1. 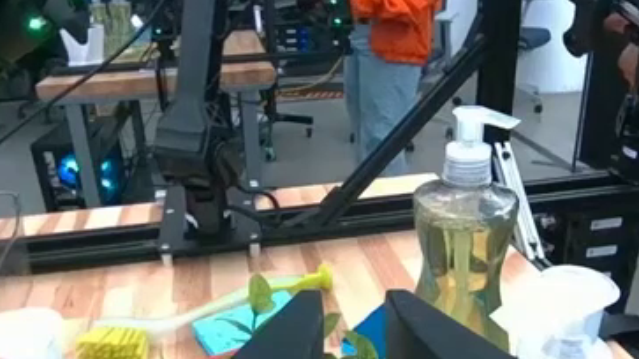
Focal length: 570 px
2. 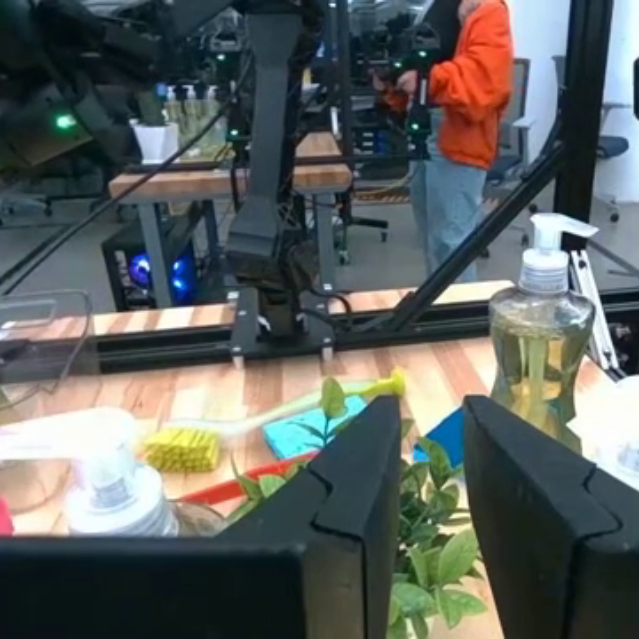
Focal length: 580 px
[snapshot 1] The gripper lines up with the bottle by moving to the right.
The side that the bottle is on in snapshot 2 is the right.
